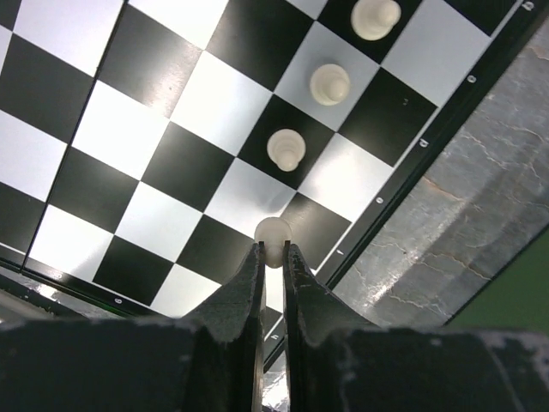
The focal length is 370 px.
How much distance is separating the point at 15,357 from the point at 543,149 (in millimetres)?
221

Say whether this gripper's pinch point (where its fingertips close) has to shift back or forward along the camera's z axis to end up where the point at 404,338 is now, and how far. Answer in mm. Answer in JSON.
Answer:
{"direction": "back", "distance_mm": 116}

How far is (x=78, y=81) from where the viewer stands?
0.15m

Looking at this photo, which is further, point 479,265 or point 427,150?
point 479,265

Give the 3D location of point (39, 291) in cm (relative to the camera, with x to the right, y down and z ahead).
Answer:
(-13.3, 4.9, 21.1)

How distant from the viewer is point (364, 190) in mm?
171

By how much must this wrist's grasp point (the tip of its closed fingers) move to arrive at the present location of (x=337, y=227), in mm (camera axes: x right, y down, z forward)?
(30, -8, 29)

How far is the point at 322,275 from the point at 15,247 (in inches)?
5.95

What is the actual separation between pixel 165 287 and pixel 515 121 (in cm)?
19.2

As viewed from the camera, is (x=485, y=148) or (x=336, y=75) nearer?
(x=336, y=75)

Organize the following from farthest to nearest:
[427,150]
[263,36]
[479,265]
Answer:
[479,265]
[427,150]
[263,36]

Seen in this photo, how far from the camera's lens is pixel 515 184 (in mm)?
190

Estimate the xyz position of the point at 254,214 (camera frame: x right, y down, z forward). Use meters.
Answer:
(-0.009, 0.004, 0.174)

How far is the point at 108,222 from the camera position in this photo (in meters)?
0.17

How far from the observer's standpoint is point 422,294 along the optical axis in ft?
0.71

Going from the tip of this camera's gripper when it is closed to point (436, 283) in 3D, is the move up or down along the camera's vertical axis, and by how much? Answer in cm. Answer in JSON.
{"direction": "down", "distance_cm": 2.6}

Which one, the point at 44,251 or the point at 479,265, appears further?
the point at 479,265

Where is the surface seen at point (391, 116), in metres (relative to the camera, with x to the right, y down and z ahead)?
(0.050, -0.038, 0.157)

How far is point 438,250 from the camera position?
0.671ft

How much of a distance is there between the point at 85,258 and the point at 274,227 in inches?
3.94

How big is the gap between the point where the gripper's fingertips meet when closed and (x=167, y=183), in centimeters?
5.9

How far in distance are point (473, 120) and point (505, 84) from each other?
0.067ft

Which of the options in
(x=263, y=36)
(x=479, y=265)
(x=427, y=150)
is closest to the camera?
(x=263, y=36)

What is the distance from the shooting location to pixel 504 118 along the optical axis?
176mm

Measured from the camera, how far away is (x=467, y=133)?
178mm

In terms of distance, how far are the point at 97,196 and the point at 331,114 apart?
11.1 centimetres

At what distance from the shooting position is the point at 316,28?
0.468ft
